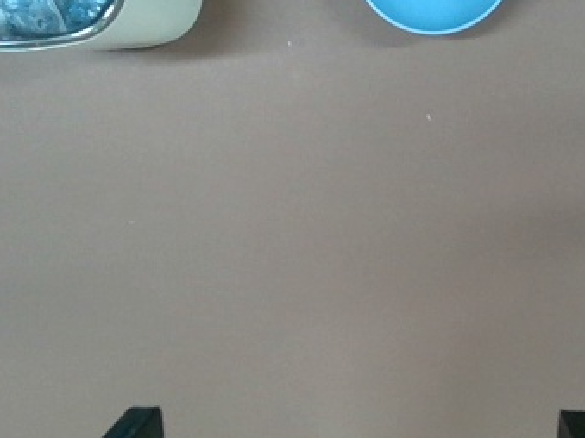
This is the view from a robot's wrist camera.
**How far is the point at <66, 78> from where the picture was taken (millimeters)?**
Estimated at 640mm.

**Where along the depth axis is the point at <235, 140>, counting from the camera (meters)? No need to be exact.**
Somewhere near 0.62m.

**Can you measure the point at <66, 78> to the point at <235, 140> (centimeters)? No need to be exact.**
Straight line: 16cm.

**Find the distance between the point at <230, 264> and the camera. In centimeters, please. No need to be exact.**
The depth is 65cm.

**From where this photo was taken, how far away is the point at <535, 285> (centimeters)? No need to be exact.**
About 60cm from the camera.

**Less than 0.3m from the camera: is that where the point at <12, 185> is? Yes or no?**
no

